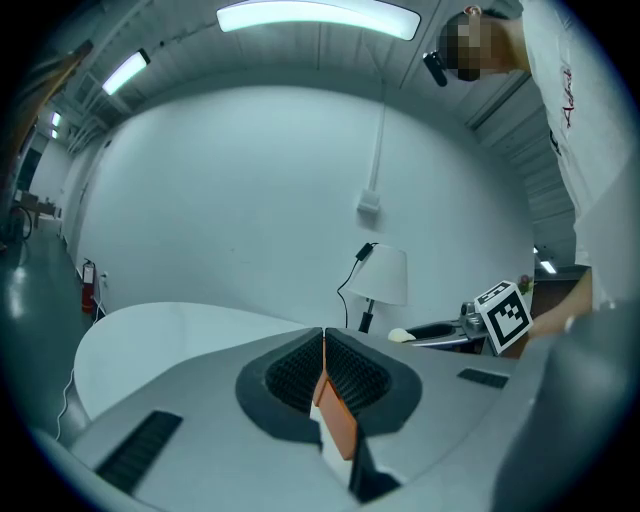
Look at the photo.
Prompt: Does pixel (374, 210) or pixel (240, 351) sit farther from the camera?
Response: pixel (374, 210)

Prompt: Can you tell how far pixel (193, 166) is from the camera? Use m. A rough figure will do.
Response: 0.64 metres

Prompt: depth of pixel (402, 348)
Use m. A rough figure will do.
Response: 0.07 metres

